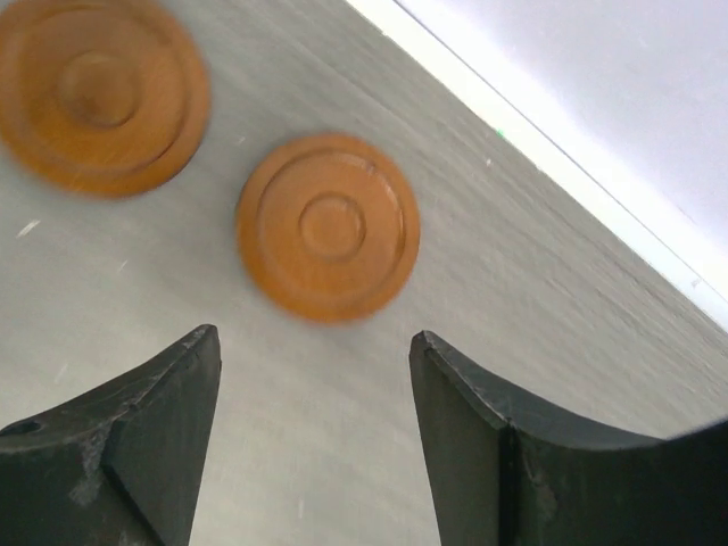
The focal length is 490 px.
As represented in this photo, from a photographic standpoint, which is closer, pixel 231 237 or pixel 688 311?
pixel 231 237

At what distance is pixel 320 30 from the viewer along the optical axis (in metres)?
0.291

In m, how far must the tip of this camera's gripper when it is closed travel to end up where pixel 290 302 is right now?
0.133

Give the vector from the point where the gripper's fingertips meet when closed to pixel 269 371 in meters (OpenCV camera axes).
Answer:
(-0.040, 0.037, 0.132)

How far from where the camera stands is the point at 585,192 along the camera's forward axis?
1.179ft

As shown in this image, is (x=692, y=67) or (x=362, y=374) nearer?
(x=692, y=67)

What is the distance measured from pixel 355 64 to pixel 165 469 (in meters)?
0.265

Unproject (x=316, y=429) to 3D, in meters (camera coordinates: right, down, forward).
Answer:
(-0.028, 0.093, 0.291)

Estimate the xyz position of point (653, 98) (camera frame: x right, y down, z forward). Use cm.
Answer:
(15.3, -9.3, 27.3)

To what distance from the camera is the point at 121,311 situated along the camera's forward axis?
0.252 m

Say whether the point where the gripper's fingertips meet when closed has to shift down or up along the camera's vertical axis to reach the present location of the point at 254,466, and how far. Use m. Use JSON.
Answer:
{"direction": "down", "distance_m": 0.092}

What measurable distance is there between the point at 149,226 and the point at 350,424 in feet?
0.540

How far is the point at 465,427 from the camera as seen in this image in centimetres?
9.5

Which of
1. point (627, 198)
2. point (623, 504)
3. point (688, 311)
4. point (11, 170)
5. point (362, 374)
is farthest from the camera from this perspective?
point (688, 311)

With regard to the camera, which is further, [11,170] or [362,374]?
[362,374]

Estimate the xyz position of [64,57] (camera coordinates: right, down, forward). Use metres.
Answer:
(-0.151, -0.109, 0.236)

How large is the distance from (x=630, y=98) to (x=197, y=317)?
0.267 metres

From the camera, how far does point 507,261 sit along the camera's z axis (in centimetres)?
33.8

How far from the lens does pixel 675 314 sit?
0.393 metres

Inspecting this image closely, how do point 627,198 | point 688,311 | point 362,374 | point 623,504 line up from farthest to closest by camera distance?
1. point 688,311
2. point 627,198
3. point 362,374
4. point 623,504

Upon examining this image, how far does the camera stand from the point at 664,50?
24.4cm

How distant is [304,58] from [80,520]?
0.276 m

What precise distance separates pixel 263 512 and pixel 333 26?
29.0cm

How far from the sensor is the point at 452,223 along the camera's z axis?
323 millimetres

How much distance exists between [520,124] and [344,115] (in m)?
0.123

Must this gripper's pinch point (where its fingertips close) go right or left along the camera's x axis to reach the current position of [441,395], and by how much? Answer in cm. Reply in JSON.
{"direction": "right", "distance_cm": 3.3}

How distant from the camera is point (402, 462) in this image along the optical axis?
1.020 feet
